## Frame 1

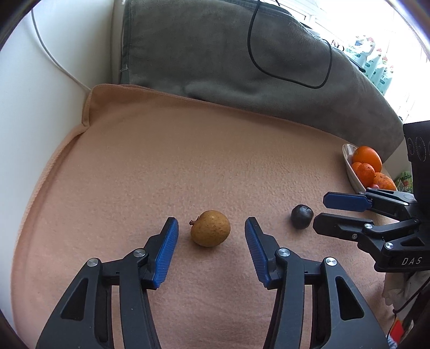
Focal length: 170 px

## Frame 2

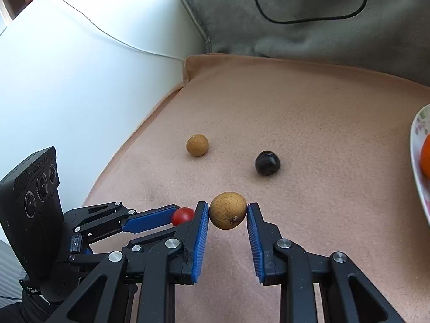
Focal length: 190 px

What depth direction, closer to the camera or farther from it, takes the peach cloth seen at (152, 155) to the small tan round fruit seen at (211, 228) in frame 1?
closer
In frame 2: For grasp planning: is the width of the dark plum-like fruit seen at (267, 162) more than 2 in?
no
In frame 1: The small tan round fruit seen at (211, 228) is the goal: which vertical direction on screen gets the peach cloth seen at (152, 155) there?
down
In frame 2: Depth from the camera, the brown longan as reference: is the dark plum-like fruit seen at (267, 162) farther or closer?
farther
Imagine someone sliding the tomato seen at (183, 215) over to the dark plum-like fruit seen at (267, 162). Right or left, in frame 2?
right
